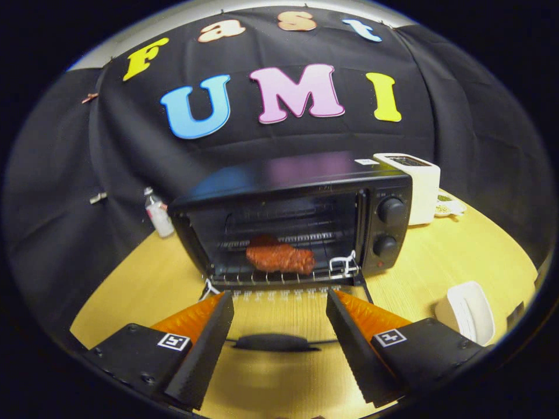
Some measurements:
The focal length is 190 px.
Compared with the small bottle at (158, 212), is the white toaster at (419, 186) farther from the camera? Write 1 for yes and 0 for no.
0

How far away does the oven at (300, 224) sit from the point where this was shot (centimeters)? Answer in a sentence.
The distance between the lens and the oven at (300, 224) is 39.4 cm.

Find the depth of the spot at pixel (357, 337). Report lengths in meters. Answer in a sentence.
The distance from the camera to the spot at pixel (357, 337) is 0.070 m.

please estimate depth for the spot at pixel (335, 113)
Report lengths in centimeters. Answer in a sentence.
Measured from the camera, the spot at pixel (335, 113) is 69.3 cm away.

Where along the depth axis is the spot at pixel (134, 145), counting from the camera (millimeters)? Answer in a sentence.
The distance from the camera to the spot at pixel (134, 145) is 624 mm.

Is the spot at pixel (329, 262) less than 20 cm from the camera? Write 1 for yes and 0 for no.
0

